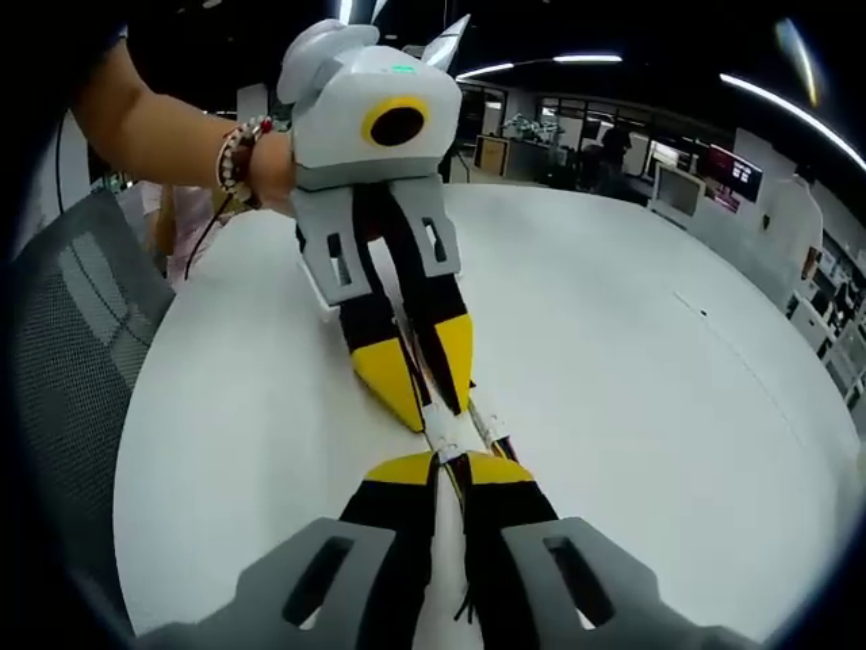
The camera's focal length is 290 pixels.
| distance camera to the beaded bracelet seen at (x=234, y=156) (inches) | 5.0 |
